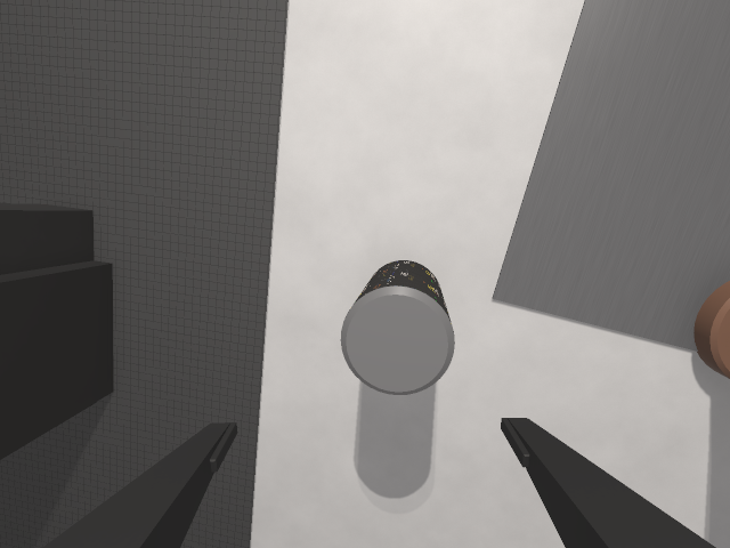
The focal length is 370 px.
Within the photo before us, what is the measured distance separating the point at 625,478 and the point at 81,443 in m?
1.94

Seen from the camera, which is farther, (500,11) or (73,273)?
(73,273)

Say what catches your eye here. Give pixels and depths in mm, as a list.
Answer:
- can [399, 330]: 211 mm

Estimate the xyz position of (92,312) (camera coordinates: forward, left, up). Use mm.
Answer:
(1333, 971, -136)

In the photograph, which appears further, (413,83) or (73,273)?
(73,273)

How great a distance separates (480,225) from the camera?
1.026 feet

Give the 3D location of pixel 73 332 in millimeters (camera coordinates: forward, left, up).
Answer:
(1265, 987, -199)

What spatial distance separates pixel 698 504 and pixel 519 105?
1.232ft

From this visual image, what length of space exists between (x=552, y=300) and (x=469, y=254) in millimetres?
79

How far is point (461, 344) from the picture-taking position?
332mm

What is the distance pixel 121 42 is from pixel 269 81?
1.750 ft

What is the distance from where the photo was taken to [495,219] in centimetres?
31.0

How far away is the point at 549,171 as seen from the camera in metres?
0.30

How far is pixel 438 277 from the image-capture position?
32.5 cm

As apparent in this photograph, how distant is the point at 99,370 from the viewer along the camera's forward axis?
1.40m

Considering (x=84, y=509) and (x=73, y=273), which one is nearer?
(x=73, y=273)

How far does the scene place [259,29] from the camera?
1.19 m

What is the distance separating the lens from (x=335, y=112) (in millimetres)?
314
